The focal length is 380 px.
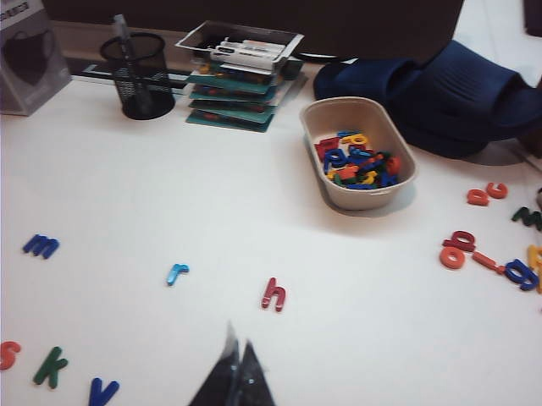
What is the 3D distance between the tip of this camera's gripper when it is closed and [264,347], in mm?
263

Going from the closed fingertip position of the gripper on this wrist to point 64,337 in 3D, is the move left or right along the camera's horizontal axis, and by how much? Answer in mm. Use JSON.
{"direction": "left", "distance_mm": 183}

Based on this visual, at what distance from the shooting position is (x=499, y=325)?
0.352 metres

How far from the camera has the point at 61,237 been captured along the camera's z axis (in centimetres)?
43.8

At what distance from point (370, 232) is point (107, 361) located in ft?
0.951

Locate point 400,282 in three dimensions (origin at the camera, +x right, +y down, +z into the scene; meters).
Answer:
(0.124, 0.081, 0.386)

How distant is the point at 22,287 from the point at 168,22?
53.3cm

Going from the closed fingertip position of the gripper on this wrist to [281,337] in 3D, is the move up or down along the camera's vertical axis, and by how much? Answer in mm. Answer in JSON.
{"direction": "down", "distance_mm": 85}

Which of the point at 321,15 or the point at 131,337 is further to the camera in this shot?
the point at 321,15

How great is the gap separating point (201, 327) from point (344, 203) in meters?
0.203

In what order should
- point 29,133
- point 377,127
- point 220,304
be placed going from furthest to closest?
point 29,133, point 377,127, point 220,304

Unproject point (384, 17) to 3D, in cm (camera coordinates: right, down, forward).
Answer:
(17.3, -29.6, 62.0)

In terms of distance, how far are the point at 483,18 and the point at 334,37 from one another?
1.361 feet

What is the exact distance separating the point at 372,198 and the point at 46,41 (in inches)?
22.83

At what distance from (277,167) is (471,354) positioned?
304mm

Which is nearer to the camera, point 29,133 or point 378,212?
point 378,212

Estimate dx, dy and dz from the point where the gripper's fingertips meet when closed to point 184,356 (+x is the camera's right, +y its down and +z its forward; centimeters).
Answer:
(-7.1, 9.8, 24.3)

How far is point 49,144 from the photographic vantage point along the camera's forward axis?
0.564 meters

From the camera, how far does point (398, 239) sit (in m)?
0.424

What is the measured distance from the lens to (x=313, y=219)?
44.8cm

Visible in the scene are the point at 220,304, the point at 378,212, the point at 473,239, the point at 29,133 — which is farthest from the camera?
the point at 29,133

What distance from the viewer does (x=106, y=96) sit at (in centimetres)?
65.6

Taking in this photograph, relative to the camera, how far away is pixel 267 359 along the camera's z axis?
0.335 meters

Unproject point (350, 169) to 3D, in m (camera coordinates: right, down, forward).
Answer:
(0.089, -0.039, 0.463)

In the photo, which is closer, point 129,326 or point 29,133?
point 129,326

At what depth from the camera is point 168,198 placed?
478 millimetres

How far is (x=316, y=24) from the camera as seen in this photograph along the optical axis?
0.654 m
